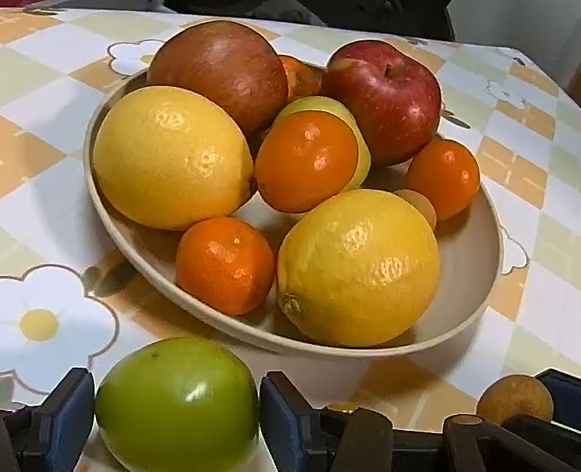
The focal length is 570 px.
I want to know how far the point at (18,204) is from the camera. In camera coordinates, the point at (18,204) has a depth of 8.8 inches.
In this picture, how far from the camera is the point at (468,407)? The depth of the point at (468,407) is 8.7 inches.
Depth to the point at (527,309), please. The point at (527,309) has a depth from the camera of 10.8 inches.
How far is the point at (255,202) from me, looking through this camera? The point at (255,202) has a depth from the camera of 10.2 inches.
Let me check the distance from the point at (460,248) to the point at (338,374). Measured in 3D, the distance from the point at (460,248) to the point at (338,374) is 3.8 inches.
